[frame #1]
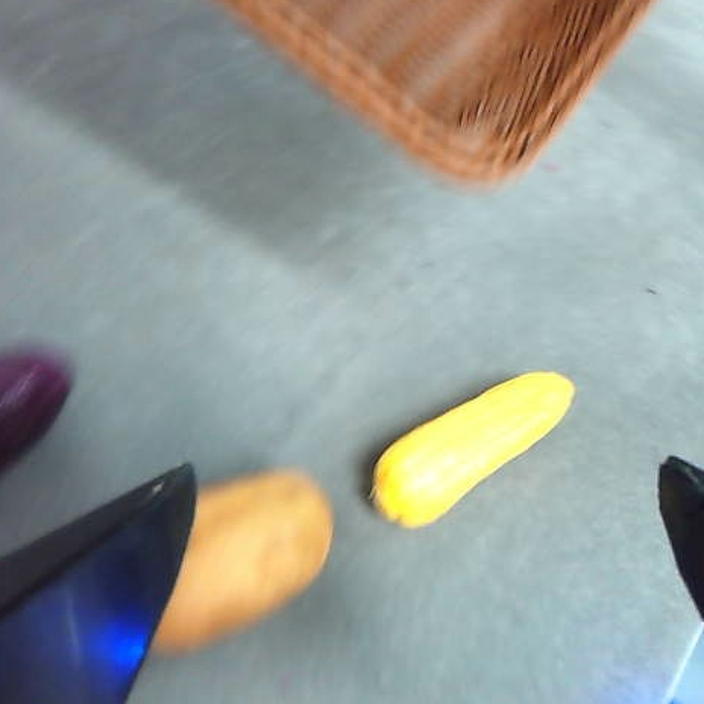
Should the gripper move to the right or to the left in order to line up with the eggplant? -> left
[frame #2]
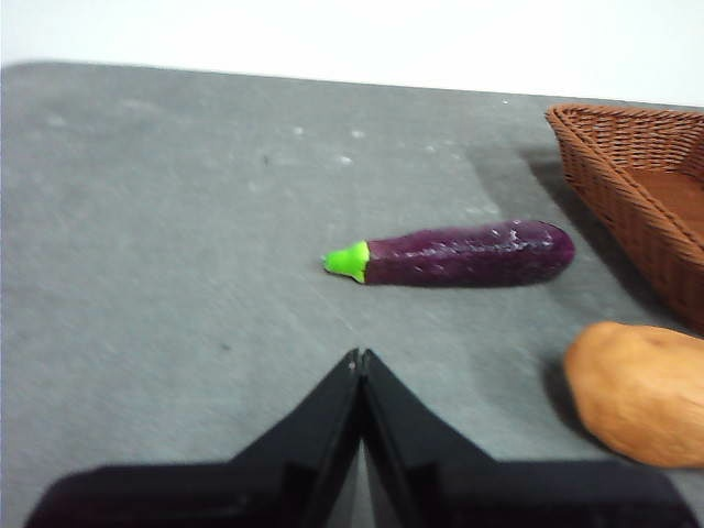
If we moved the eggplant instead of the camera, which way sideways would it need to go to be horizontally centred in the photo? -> left
